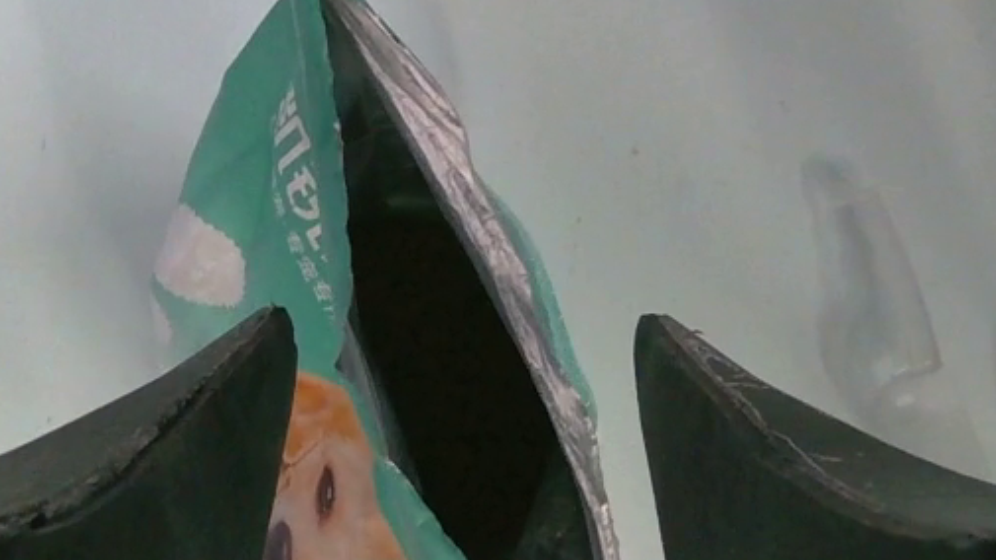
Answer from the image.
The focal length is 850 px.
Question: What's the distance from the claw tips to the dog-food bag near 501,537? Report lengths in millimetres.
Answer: 57 millimetres

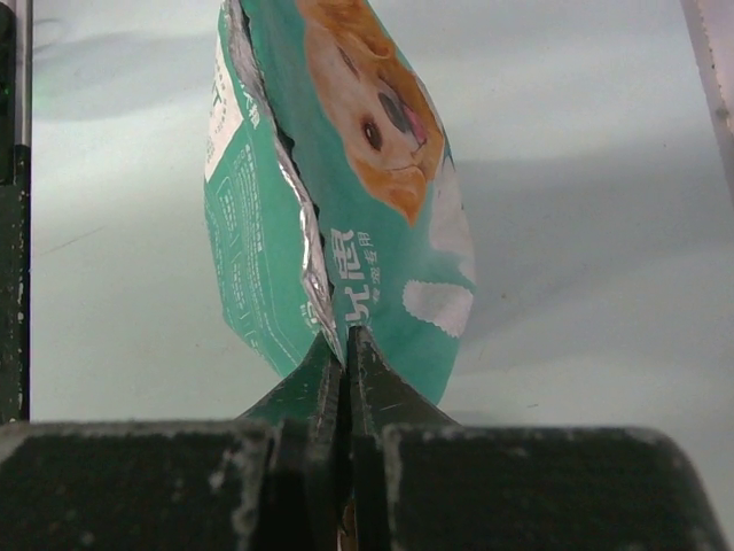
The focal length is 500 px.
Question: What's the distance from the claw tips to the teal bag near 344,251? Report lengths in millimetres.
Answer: 40 millimetres

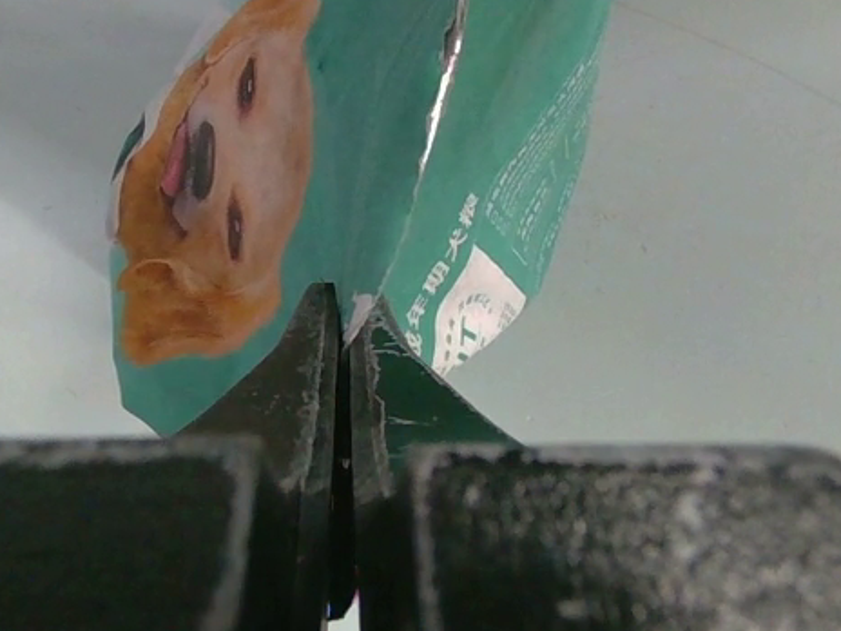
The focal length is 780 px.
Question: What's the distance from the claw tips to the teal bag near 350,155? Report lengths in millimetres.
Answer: 28 millimetres

